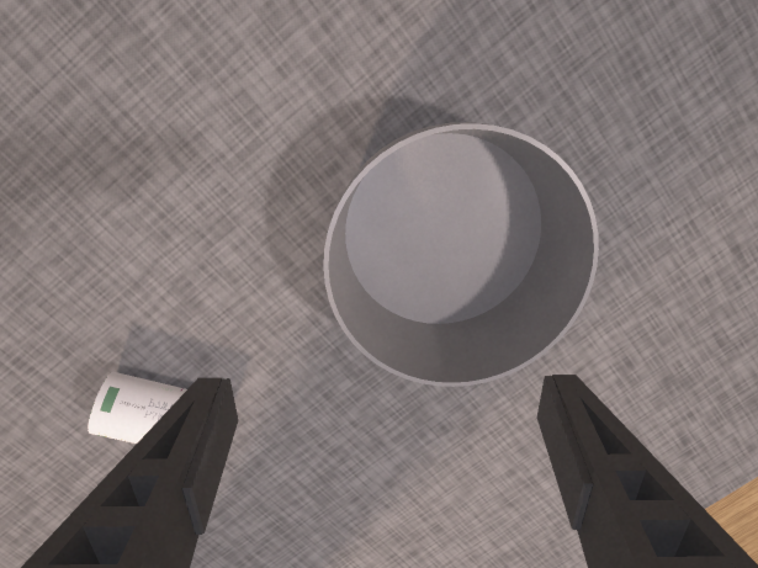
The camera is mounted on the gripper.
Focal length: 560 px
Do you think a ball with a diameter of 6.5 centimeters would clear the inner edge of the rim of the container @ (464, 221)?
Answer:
Yes.
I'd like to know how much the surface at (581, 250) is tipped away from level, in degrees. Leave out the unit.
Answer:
85
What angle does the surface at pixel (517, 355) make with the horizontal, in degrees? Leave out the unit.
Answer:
87
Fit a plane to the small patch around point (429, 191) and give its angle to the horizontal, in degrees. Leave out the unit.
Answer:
0
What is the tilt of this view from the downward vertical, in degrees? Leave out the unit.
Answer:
22
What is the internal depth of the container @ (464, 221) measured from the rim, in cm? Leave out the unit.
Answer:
5.0
